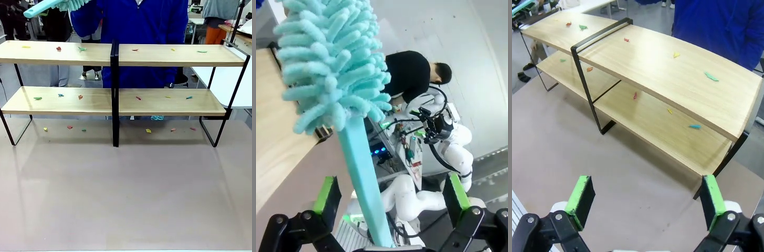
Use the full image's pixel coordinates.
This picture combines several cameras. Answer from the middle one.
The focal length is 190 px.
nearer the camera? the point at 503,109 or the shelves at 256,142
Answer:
the shelves at 256,142
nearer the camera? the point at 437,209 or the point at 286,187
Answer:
the point at 286,187
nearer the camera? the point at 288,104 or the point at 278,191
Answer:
the point at 288,104
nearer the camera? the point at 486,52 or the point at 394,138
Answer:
the point at 394,138
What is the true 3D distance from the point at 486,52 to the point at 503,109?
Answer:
approximately 117.4 cm
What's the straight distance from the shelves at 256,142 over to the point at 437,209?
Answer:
approximately 104.0 cm
